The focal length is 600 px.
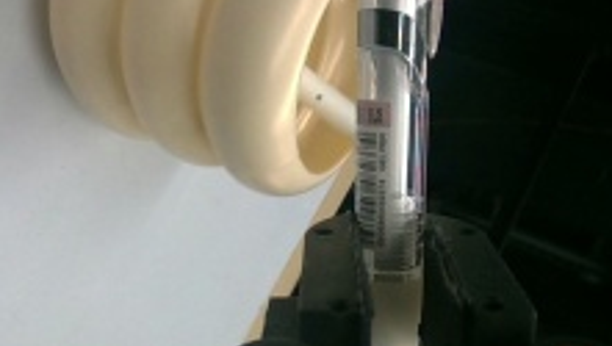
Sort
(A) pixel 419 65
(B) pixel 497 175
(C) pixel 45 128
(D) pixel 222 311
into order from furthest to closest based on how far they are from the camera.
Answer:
1. (B) pixel 497 175
2. (D) pixel 222 311
3. (C) pixel 45 128
4. (A) pixel 419 65

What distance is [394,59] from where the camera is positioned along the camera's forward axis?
0.074m

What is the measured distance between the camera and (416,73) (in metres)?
0.075

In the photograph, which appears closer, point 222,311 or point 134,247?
point 134,247

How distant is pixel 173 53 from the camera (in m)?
0.189

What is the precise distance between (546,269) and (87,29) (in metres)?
2.053

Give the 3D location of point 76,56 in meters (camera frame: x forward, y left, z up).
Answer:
(0.209, 0.076, 0.038)

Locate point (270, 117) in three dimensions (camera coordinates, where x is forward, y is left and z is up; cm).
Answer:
(18.2, 1.0, 1.6)

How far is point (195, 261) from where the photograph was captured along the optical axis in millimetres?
359

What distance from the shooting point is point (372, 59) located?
0.074 metres

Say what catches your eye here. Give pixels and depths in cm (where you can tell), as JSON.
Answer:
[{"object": "clear pen", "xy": [389, 109]}, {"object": "cream ringed holder", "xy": [178, 53], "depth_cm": 18.8}]

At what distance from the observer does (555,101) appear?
1491 millimetres

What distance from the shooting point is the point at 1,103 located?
0.699 ft

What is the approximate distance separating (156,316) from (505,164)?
4.331 ft

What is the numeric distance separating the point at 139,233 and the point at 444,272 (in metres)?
0.245

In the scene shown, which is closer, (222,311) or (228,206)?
(228,206)

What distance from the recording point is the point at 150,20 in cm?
18.9

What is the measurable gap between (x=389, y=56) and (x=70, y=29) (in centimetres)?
16.0
